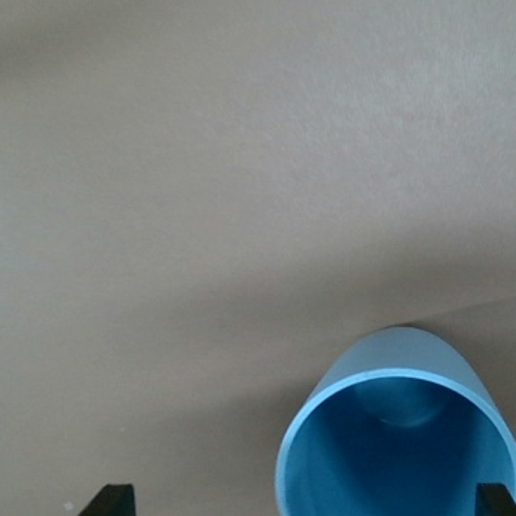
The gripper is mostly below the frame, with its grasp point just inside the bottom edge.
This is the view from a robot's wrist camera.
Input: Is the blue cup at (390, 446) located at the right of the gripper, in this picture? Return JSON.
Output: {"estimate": true}
